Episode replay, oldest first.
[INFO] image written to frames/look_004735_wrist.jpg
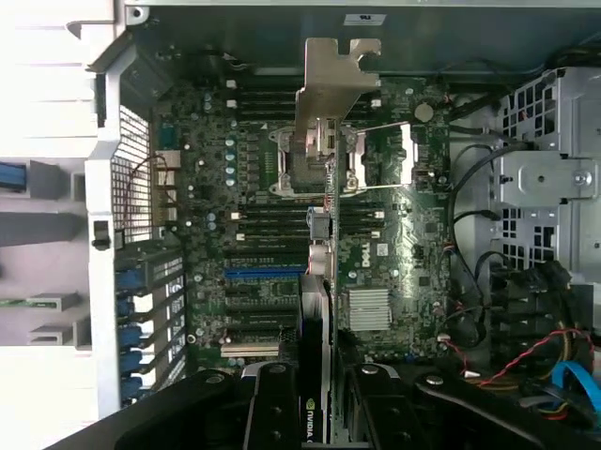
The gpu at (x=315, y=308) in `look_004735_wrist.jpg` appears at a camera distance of 5.5 inches.
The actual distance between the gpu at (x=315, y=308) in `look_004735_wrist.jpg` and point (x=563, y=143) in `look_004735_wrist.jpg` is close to 12.1 inches.
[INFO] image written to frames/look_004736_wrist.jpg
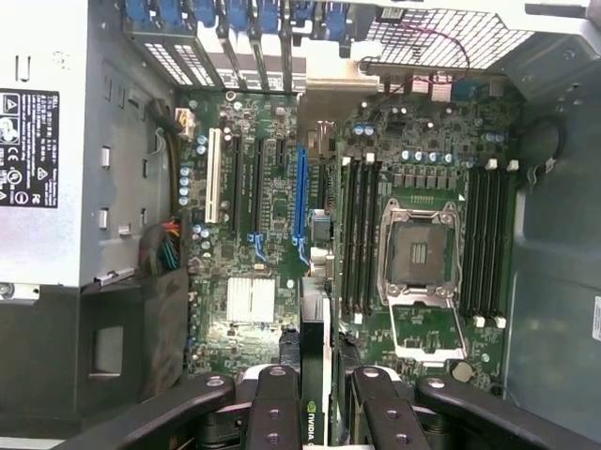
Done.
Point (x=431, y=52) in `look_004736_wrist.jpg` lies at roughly 11.3 inches from the camera.
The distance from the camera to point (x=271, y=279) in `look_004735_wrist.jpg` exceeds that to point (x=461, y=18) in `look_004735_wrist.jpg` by 5.0 inches.
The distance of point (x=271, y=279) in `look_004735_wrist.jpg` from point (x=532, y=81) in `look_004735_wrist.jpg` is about 13.5 inches.
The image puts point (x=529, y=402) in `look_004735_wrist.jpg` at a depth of 12.0 inches.
